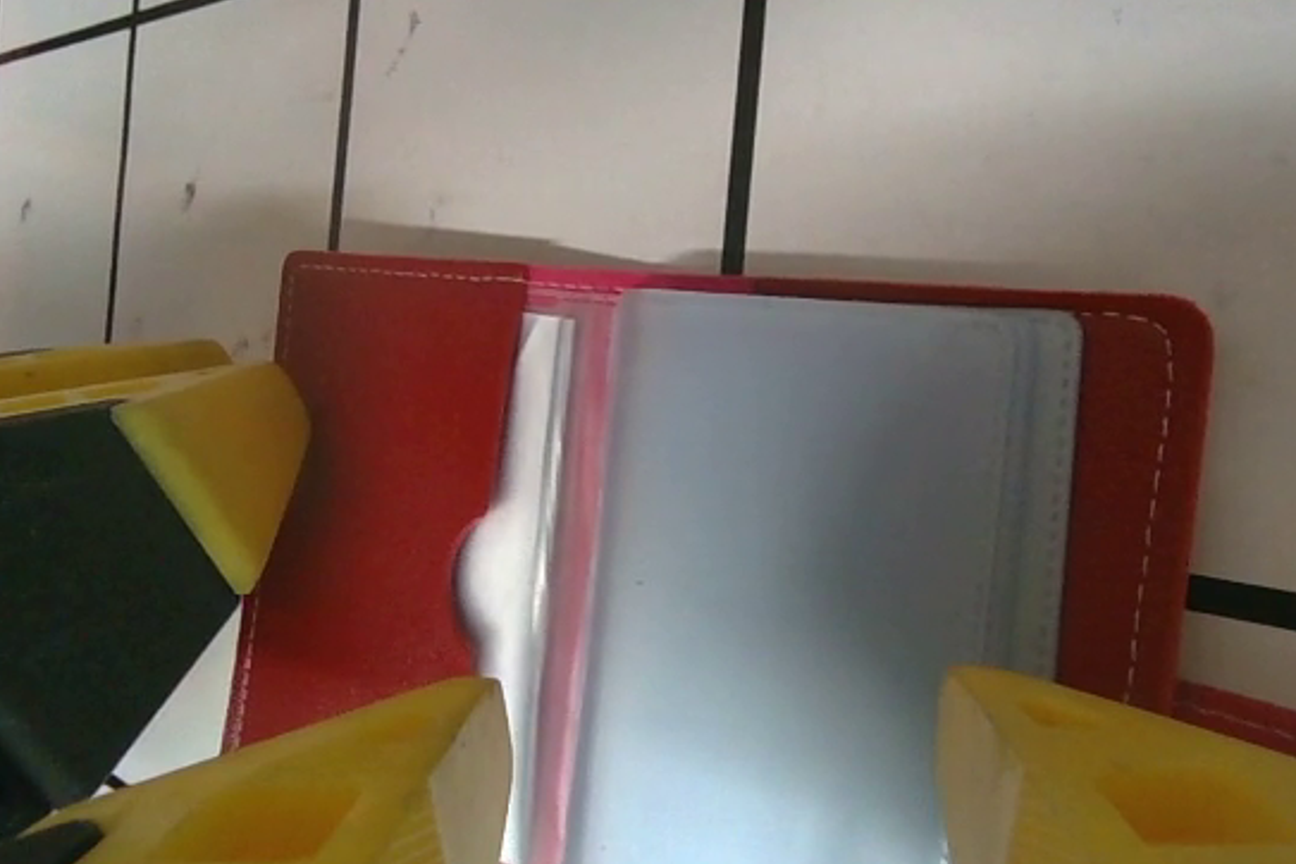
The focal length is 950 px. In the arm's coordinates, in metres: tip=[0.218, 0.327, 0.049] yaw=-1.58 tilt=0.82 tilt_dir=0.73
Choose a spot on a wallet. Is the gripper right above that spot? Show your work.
Wallet: at (724, 705)
Spot straight below the gripper: (855, 672)
Gap right in the image ~ -0.019 m
Gap up in the image ~ -0.006 m
Image right, in the arm's axes = (cos(yaw), sin(yaw)) = (cos(-1.58), sin(-1.58)) = (-0.009, -1.000)
Image up, in the arm's axes = (-sin(yaw), cos(yaw)) = (1.000, -0.009)
Move = gap right * image right + gap up * image up = -0.019 * (-0.009, -1.000) + (-0.006) * (1.000, -0.009) = (-0.006, 0.019) m
New position = tip + move = (0.218, 0.327) + (-0.006, 0.019) = (0.212, 0.346) m
Distance to move = sqrt((-0.006)**2 + 0.019**2) = 0.01992 m
Lined up (within 0.02 m)? 0.01992 < 0.02, so yes
